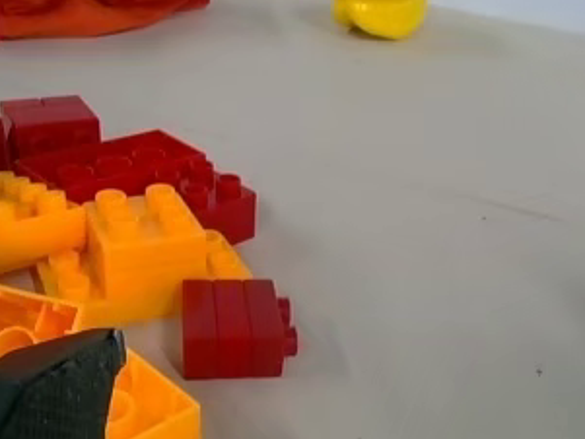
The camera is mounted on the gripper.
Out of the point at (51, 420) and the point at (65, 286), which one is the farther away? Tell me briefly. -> The point at (65, 286), I'd say.
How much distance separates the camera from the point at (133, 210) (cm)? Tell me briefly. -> 25.2 centimetres from the camera.
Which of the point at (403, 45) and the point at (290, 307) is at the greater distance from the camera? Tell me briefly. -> That would be the point at (403, 45).
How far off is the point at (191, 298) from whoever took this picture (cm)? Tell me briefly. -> That's 22.6 centimetres.
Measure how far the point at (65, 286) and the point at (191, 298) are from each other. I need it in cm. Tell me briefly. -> Looks like 3.8 centimetres.
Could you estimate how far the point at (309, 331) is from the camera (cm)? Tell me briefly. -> Roughly 24.1 centimetres from the viewpoint.
